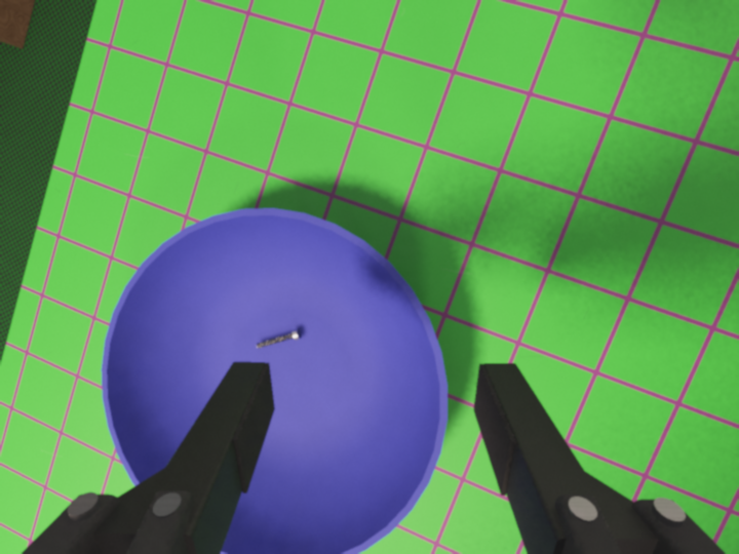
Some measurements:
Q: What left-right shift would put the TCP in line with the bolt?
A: left 47 mm
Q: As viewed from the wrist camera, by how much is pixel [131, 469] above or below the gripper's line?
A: down 79 mm
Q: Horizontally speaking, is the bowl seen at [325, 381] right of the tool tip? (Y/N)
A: N
